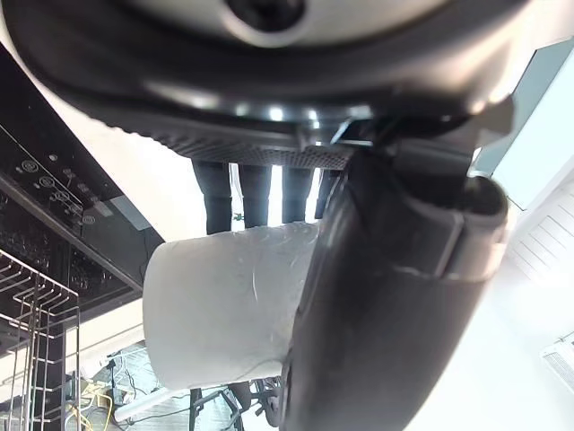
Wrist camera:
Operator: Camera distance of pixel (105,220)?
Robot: 46.1 centimetres.
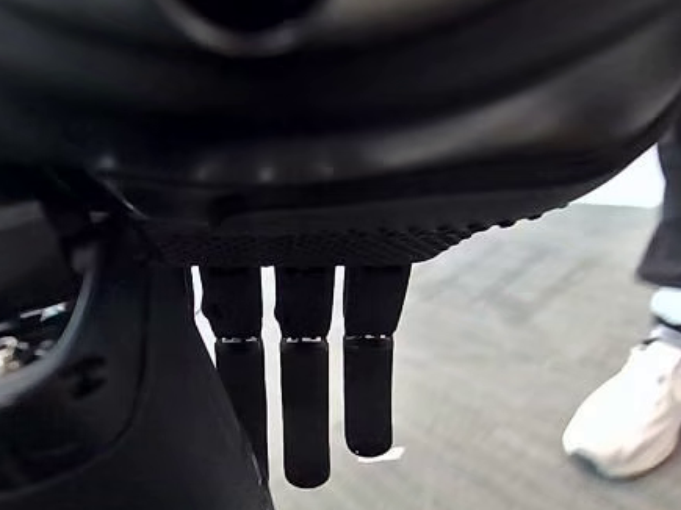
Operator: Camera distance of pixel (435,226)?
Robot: 7.9 centimetres.
